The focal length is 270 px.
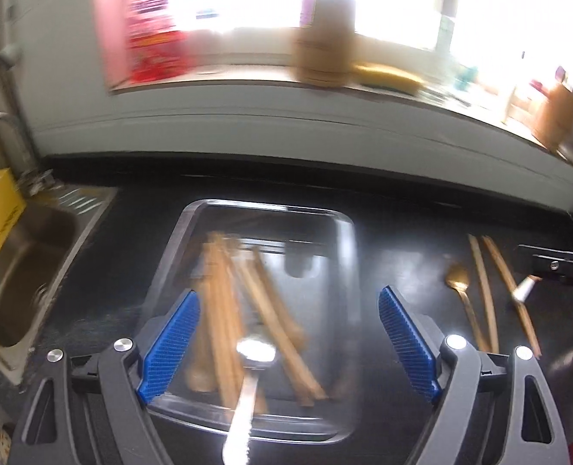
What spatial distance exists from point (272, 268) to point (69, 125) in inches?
21.00

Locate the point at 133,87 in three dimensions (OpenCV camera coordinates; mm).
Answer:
(-260, -241, 343)

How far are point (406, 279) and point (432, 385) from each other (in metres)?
0.298

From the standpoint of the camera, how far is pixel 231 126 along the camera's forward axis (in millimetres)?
396

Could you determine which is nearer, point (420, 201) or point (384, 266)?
point (384, 266)

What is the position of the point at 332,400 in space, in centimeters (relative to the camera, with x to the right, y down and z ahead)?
(4.7, 17.4, 23.1)

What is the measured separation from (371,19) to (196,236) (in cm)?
43.9

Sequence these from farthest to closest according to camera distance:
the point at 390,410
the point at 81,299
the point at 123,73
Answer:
the point at 123,73 > the point at 81,299 > the point at 390,410

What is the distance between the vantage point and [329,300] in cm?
31.0

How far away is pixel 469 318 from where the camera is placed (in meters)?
0.288

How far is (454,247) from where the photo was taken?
0.372 m

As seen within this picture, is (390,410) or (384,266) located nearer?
(390,410)

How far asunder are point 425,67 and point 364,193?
0.820 feet

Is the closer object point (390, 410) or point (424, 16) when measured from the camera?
point (390, 410)

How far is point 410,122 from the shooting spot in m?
0.354

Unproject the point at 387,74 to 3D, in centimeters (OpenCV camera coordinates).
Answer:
(14.8, -23.0, 31.8)

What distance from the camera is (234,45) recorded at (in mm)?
358

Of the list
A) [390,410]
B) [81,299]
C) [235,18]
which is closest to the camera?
[390,410]

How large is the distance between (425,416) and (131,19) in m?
0.668

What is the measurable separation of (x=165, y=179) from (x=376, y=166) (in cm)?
37.8

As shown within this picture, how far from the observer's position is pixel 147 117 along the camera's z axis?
0.386m

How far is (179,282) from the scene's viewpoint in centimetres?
29.2

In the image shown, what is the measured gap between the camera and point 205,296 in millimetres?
297
